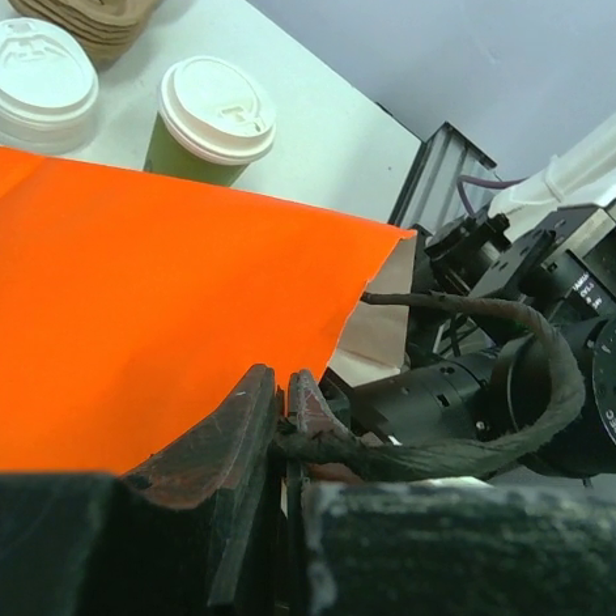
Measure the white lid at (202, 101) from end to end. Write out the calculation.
Actual size ≈ 8.7 cm
Opposite edges: (165, 73), (268, 150)
Size in pixels = √((268 - 165)² + (150 - 73)²) = 129 px
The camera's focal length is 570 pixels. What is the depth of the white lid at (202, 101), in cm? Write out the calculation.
Distance from the camera = focal length · actual size / size in pixels = 570 · 8.7 / 129 = 38.4 cm
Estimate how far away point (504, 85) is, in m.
0.69
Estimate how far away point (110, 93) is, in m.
0.51
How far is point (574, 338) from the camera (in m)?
0.20
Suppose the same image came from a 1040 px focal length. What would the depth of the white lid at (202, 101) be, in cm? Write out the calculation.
Distance from the camera = focal length · actual size / size in pixels = 1040 · 8.7 / 129 = 70.1 cm
